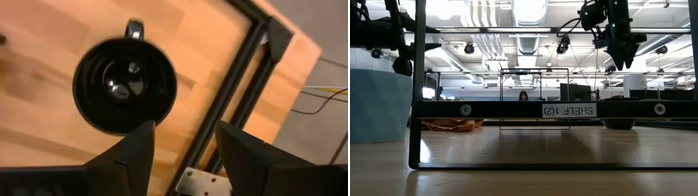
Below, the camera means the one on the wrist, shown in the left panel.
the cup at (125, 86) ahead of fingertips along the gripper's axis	14 cm.
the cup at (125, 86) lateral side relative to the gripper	Left.
